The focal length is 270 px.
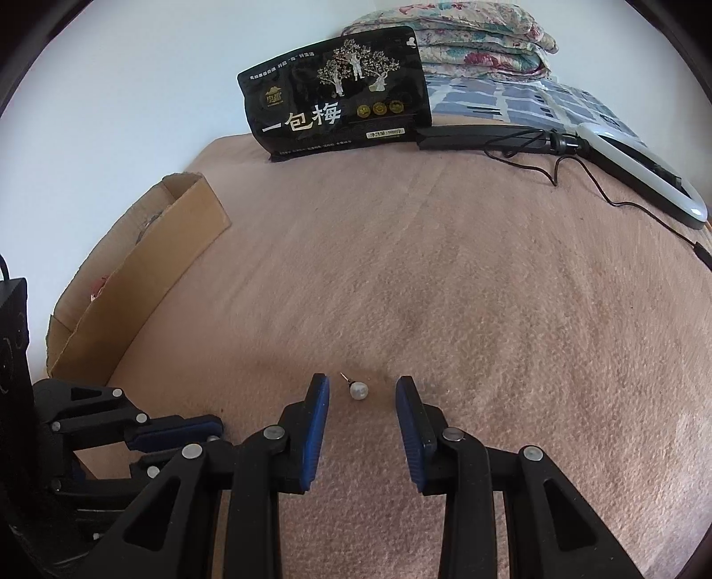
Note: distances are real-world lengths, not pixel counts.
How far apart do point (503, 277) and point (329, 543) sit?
17.0 cm

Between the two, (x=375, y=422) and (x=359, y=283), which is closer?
(x=375, y=422)

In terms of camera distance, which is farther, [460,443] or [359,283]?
[359,283]

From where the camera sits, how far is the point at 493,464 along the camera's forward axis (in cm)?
6.6

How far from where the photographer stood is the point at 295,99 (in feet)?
0.86

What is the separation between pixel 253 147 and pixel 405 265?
42.3 cm

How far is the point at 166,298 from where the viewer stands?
215 millimetres

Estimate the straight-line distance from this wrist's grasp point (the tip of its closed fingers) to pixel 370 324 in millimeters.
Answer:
37

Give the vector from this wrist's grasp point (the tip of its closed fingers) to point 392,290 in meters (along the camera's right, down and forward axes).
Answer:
(0.019, -0.048, 0.032)

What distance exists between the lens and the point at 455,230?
0.18m

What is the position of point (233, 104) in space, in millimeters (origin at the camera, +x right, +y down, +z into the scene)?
(-319, -522, 500)

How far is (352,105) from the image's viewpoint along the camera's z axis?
0.850 ft

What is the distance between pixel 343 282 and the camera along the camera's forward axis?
0.568 feet

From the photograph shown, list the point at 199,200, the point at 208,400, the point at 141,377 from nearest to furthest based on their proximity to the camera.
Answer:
the point at 208,400
the point at 141,377
the point at 199,200

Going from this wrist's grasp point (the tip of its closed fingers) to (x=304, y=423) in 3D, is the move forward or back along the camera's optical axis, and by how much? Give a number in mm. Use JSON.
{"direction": "back", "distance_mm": 44}

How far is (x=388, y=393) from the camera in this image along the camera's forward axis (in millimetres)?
126

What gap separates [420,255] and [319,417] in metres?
0.12

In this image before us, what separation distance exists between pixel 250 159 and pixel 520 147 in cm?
39.5

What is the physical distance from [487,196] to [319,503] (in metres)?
0.24

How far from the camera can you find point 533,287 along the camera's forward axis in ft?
0.46

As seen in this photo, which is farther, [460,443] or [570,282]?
[570,282]

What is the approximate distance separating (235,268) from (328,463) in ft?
0.55

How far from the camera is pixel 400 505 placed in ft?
0.31

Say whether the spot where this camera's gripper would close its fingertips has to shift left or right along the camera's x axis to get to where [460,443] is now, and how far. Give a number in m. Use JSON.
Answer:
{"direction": "right", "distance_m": 0.030}

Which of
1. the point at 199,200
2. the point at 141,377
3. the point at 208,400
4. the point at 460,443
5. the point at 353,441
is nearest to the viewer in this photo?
the point at 460,443

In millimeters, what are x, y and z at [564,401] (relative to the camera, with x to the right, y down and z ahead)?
(100, 44, 100)

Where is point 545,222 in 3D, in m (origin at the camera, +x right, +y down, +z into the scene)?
(0.144, -0.067, 0.167)
